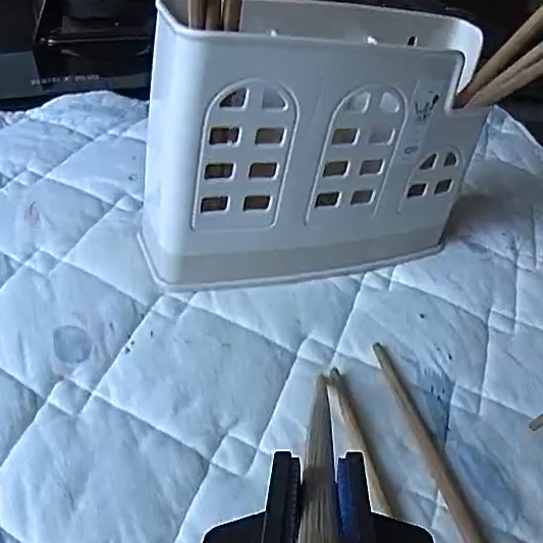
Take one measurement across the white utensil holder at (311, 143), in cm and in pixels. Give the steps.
Actual span ≈ 15.5 cm
Edge pixels: (306, 276), (325, 2)
Span in the image = √((325 − 306)² + (276 − 2)²) = 275 px
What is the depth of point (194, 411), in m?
0.272
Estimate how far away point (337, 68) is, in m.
0.273
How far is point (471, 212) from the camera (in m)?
0.459
